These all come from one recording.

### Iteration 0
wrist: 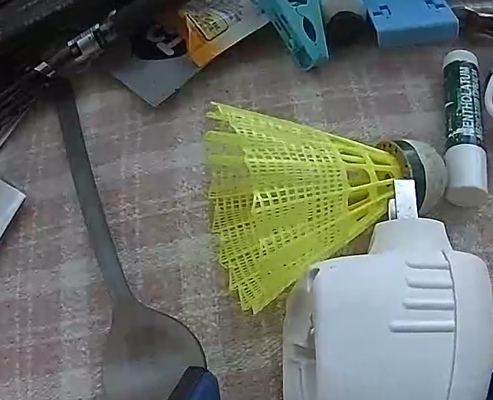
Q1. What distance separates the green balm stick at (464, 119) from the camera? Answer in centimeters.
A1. Approximately 16.0cm.

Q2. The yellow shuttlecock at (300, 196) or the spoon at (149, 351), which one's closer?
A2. The yellow shuttlecock.

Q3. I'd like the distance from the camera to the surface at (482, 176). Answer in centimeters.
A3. Approximately 14.9cm.


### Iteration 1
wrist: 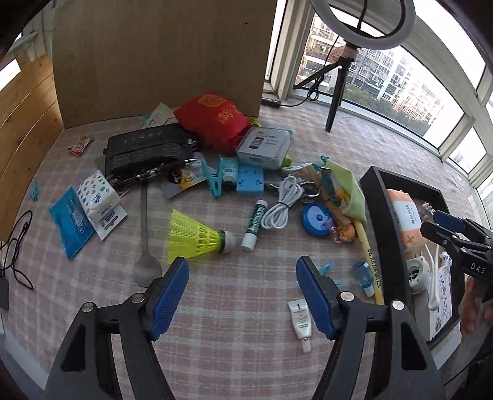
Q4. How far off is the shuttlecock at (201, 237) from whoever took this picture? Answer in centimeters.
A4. Approximately 19.3cm.


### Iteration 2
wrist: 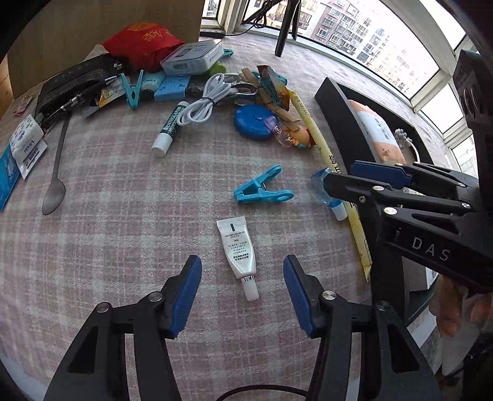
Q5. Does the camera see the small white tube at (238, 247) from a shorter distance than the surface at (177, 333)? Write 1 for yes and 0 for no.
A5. 0

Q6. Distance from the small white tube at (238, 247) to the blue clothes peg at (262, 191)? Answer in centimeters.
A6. Approximately 5.0cm.

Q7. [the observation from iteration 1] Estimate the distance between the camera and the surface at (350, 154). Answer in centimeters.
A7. Approximately 35.5cm.


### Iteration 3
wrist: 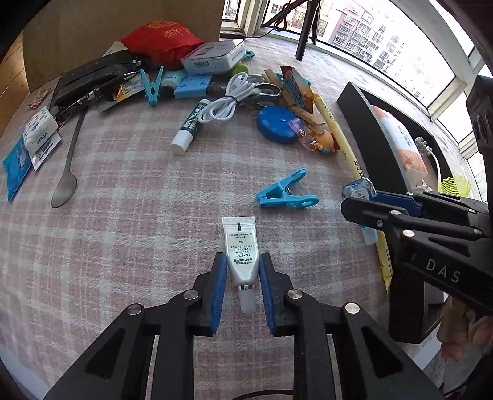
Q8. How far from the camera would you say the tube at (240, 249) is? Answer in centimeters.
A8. Approximately 12.6cm.

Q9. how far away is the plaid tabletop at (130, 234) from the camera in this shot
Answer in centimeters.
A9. Approximately 12.8cm.

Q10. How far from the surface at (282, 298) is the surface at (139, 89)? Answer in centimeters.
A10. Approximately 25.0cm.

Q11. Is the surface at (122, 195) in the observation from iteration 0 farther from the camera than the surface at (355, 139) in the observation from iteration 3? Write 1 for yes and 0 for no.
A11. 0


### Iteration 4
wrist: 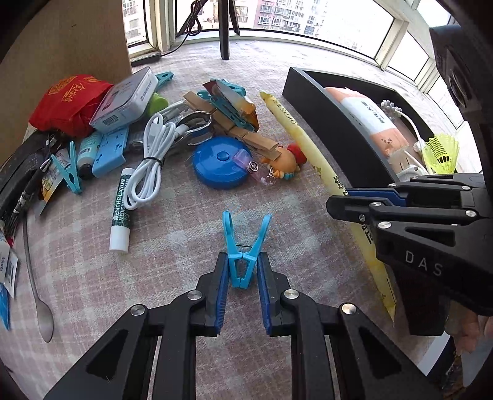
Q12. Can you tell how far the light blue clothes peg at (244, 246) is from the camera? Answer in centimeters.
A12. Approximately 13.3cm.

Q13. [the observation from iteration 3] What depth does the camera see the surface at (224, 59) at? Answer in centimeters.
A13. Approximately 16.6cm.


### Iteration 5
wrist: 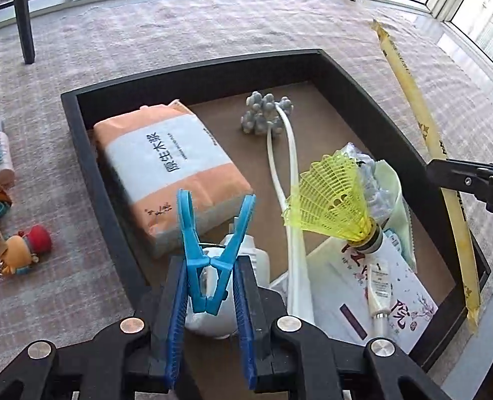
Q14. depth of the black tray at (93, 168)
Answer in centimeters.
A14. Approximately 19.4cm.

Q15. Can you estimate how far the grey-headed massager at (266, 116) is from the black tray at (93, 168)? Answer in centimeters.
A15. Approximately 17.2cm.

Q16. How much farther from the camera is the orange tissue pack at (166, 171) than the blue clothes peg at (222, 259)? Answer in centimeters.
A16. Approximately 8.8cm.

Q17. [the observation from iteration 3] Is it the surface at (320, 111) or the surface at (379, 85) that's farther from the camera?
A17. The surface at (379, 85).

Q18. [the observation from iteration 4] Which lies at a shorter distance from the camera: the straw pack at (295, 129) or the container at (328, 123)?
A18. The straw pack.

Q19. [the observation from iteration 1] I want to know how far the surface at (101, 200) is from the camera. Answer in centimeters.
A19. Approximately 19.8cm.

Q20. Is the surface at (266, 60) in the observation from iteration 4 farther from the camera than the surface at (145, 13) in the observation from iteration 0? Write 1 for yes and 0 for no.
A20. 1

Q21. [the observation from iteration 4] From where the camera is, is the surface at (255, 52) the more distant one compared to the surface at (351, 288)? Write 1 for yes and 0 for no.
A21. 1

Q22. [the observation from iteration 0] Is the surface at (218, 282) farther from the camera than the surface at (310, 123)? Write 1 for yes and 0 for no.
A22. 0

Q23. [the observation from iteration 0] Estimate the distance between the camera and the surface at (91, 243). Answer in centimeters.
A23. Approximately 16.9cm.

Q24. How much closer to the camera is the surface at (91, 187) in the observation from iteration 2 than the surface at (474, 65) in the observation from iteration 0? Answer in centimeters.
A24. 3.8cm.

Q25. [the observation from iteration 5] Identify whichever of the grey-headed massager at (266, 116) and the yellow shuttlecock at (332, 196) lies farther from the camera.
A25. The grey-headed massager.

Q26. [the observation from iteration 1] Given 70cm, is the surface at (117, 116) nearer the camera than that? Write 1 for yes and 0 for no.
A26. 1

